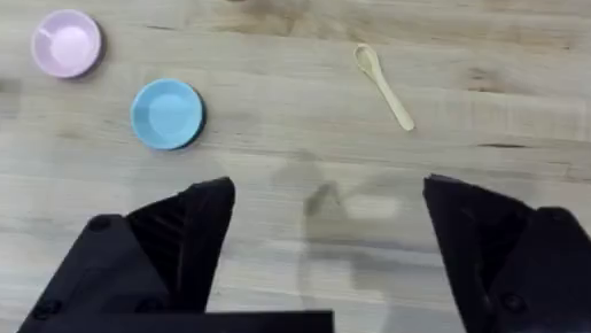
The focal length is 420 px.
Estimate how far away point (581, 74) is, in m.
0.460
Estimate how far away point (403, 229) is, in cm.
45.1
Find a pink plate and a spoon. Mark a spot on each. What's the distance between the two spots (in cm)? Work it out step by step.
Pink plate: at (67, 38), depth ≈ 48.0 cm
Spoon: at (368, 62), depth ≈ 46.6 cm
Offset in the image plane ≈ 34.6 cm
Depth offset = 48.0 - 46.6 = 1.4 cm
Straight-line distance = √(offset in the image plane² + depth offset²) = √(34.6² + 1.4²) = 34.6 cm
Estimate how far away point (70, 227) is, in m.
0.464
